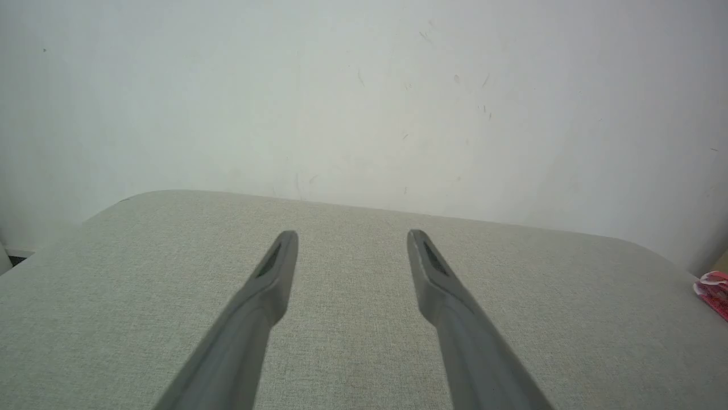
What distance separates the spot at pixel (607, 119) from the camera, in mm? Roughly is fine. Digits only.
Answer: 628
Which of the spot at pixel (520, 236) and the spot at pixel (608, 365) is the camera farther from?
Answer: spot at pixel (520, 236)
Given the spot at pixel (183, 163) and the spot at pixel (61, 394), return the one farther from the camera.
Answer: spot at pixel (183, 163)
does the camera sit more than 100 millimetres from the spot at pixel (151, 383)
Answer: Yes
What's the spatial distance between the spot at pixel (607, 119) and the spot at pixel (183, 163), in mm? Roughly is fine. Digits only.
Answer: 993
